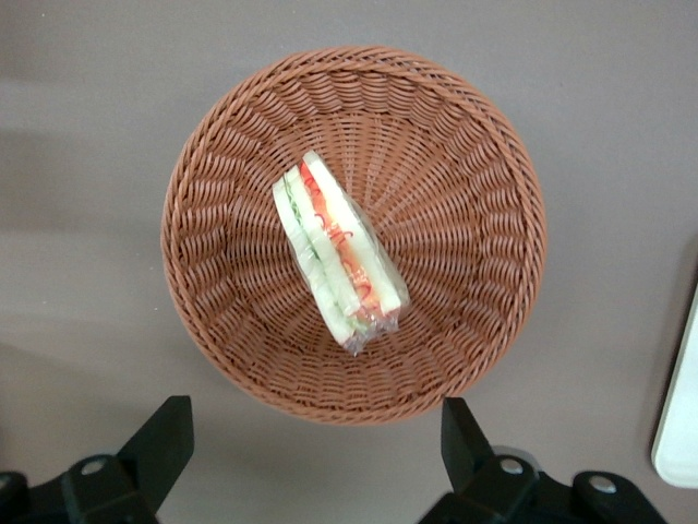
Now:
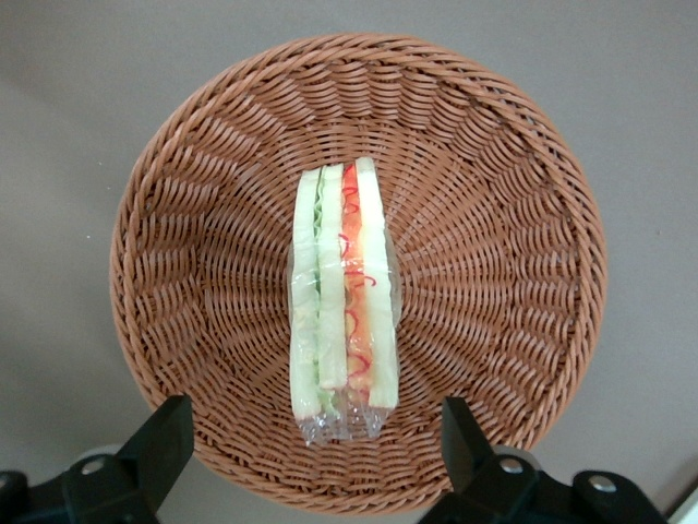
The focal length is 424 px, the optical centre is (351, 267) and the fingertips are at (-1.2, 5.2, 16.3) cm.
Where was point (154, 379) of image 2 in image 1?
[226, 358]
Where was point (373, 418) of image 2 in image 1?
[390, 323]
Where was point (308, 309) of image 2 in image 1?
[315, 273]
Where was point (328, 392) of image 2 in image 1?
[352, 317]
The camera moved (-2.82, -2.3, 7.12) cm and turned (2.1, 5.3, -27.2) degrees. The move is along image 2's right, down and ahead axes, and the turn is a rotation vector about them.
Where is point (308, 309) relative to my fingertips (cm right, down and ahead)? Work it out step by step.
In image 1: (315, 273)
Lens distortion: small
Corrected for the turn = (315, 273) rotated by (-2.1, -5.3, 27.2) degrees = (274, 262)
Parallax in y = 262 - 309 = -47 px
Pixels from centre = 262 - 267 = -5 px
Depth = (focal length × move down - pixels from centre × move ahead) / parallax = (424 × (-2.3) - (-5) × 7.12) / (-47) = (-975.2 - (-35.6)) / (-47) = -939.6 / (-47) = 20.0 cm
Right of the camera = (x - centre x) × depth / focal length = (308 - 351) × 20.0 / 424 = -2.0 cm
Down from the camera = (y - centre y) × depth / focal length = (309 - 267) × 20.0 / 424 = 2.0 cm
From the fingertips = (right, down, depth) - fingertips = (-2.0, 2.0, 20.0) - (-1.2, 5.2, 16.3) = (-0.8, -3.2, 3.7) cm
Would closing now pinch that exact spot? no
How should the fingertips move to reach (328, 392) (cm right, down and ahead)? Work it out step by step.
In image 1: (352, 317)
Lens distortion: small
Corrected for the turn = (352, 317) rotated by (-2.1, -5.3, 27.2) degrees = (287, 318)
Parallax in y = 318 - 392 = -74 px
Pixels from centre = 318 - 267 = 51 px
Depth = (focal length × move down - pixels from centre × move ahead) / parallax = (424 × (-2.3) - 51 × 7.12) / (-74) = (-975.2 - 363.12) / (-74) = -1338.32 / (-74) = 18.1 cm
Right of the camera = (x - centre x) × depth / focal length = (328 - 351) × 18.1 / 424 = -1.0 cm
Down from the camera = (y - centre y) × depth / focal length = (392 - 267) × 18.1 / 424 = 5.3 cm
From the fingertips = (right, down, depth) - fingertips = (-1.0, 5.3, 18.1) - (-1.2, 5.2, 16.3) = (0.2, 0.1, 1.8) cm
Would closing now pinch that exact spot? no
